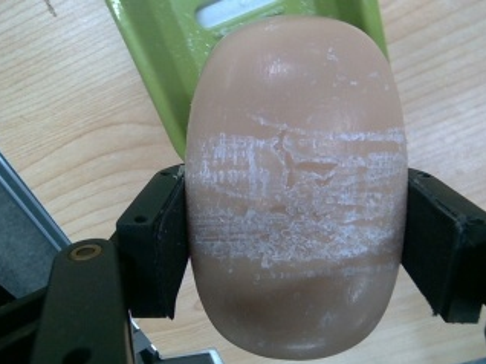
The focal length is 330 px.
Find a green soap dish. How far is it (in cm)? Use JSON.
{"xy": [171, 29], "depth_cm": 14.4}
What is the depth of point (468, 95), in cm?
16.4
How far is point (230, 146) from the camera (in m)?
0.071
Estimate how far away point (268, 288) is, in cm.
7.6
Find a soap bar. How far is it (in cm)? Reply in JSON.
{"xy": [295, 162], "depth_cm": 7.0}
